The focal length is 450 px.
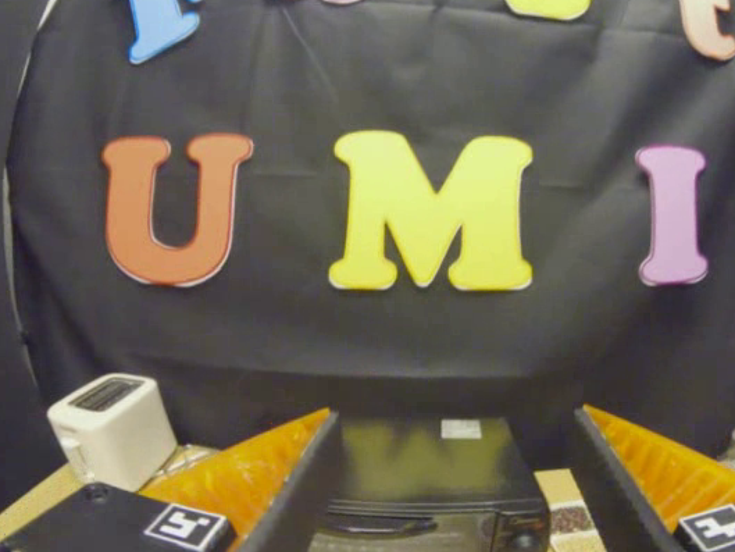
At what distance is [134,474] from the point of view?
58.5 cm

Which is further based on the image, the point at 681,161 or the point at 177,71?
the point at 177,71

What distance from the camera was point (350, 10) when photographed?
730 mm

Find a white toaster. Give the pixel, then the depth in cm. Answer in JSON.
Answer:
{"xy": [114, 426], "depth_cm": 57.1}

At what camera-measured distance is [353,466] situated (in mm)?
449

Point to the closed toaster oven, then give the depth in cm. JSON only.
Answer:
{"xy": [421, 520], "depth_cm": 35.2}

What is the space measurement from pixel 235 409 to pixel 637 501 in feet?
2.674

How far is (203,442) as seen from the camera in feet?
2.651

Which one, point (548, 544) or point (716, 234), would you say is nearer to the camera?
point (548, 544)

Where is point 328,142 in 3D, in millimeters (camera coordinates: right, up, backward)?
(-74, 261, -757)

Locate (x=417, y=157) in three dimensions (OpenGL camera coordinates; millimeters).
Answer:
(81, 231, -750)

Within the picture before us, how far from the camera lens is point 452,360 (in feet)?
2.494

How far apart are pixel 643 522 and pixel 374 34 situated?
87.6 cm

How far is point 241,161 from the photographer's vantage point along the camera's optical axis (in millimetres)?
767

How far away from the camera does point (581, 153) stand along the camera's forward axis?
0.718 m

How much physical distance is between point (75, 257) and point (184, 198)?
0.302 metres

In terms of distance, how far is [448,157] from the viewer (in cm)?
74.6

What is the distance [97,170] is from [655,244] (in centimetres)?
109.3
